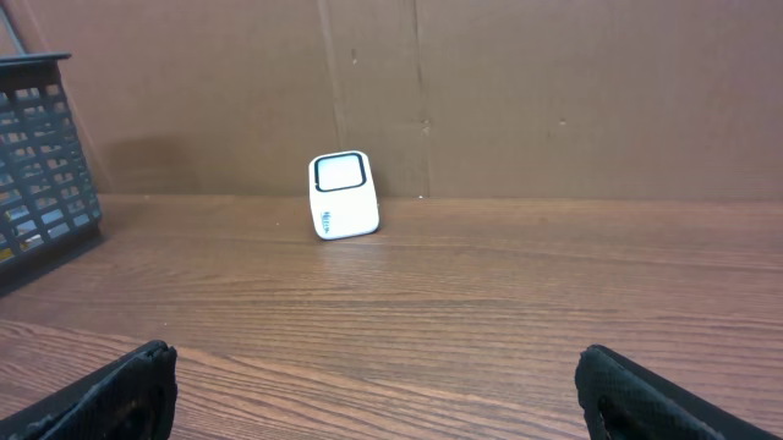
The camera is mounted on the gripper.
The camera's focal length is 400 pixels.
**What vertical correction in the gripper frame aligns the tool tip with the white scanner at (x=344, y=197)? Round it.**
down by 13 cm

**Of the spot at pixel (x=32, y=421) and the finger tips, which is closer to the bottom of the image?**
the spot at pixel (x=32, y=421)

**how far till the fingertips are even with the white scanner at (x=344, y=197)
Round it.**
43 cm

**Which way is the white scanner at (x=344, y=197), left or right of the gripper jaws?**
left

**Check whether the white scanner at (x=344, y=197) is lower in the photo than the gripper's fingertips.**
no

